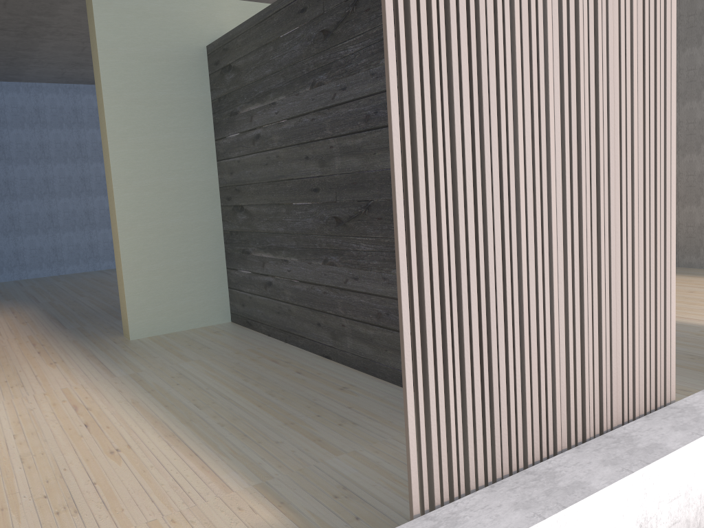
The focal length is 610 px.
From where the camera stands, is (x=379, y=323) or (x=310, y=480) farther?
(x=379, y=323)

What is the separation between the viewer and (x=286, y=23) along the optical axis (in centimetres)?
358

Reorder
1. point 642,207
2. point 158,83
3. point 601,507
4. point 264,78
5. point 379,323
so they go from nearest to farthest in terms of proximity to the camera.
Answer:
point 601,507 < point 642,207 < point 379,323 < point 264,78 < point 158,83

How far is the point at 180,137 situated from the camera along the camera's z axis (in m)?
4.58

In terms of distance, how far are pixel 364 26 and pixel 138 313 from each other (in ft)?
8.89

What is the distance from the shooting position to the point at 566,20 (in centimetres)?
157

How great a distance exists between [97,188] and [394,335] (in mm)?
7512

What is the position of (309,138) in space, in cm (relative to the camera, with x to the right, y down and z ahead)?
(-24, -72, 352)

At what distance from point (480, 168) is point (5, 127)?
887 cm

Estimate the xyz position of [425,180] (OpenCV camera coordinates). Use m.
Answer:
(0.17, -0.19, 1.40)

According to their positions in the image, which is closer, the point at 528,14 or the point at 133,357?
the point at 528,14

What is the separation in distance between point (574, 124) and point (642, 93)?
1.06 feet

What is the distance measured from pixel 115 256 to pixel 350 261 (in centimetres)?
214

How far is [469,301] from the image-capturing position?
58.4 inches

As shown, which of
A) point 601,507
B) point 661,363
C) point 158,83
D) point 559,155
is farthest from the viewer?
point 158,83

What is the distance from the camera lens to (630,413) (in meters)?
1.87

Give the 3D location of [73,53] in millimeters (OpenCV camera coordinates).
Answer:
(-3261, -2463, 7149)

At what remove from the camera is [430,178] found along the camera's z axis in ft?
4.48

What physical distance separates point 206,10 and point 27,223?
5.57 m

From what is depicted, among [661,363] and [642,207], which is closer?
[642,207]

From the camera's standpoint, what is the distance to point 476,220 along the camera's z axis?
1469 mm

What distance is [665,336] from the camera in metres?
1.96

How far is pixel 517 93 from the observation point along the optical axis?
1.50 metres
